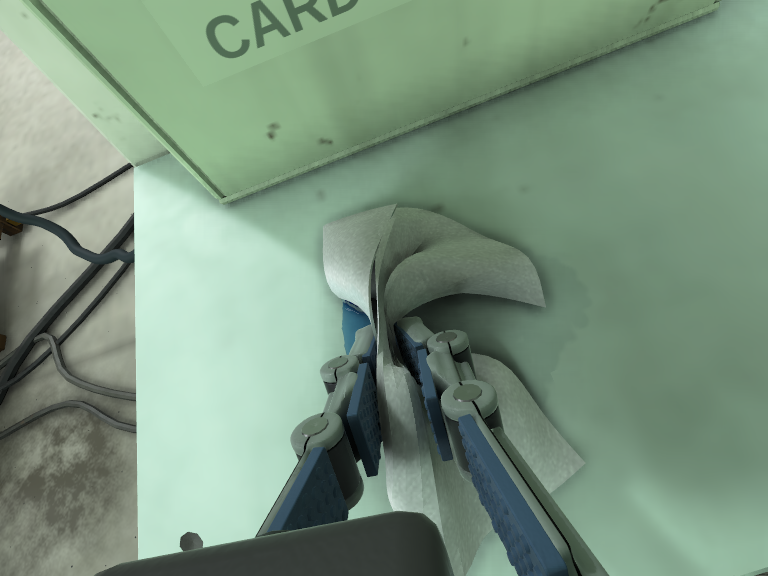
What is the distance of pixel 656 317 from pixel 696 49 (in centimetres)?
18.4

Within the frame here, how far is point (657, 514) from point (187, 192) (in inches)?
12.76

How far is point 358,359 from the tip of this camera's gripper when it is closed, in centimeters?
2.2

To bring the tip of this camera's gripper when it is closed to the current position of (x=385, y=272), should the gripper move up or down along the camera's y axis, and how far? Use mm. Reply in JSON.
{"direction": "up", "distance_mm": 40}

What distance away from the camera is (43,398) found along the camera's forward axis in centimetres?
125.8

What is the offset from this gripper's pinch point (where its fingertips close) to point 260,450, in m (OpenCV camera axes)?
(-0.069, 0.051, 0.024)

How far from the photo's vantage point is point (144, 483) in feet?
0.65

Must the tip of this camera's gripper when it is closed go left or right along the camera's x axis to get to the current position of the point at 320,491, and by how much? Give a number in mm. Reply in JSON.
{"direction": "left", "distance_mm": 23}

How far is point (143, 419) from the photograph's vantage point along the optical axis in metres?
0.21

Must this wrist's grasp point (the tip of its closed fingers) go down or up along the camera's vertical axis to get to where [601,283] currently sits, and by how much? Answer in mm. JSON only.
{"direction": "up", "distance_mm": 34}

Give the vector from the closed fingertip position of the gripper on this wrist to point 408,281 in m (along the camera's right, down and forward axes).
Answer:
(0.005, -0.035, 0.010)

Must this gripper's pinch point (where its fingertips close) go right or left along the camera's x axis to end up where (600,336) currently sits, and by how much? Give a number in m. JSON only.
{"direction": "right", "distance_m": 0.098}

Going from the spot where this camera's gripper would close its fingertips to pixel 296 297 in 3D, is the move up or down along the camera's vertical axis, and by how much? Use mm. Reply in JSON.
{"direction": "up", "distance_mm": 27}

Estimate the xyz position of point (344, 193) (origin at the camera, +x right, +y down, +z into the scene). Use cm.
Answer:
(-2.6, -6.2, 24.8)

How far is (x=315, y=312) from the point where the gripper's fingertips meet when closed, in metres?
0.07

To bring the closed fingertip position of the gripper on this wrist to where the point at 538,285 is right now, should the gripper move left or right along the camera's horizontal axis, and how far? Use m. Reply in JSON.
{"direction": "right", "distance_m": 0.069}

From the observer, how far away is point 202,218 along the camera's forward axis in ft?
0.87

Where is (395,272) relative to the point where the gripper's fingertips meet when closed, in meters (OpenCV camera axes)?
(-0.001, -0.039, 0.008)

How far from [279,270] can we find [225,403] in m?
0.08

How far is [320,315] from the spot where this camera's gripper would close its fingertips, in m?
0.07
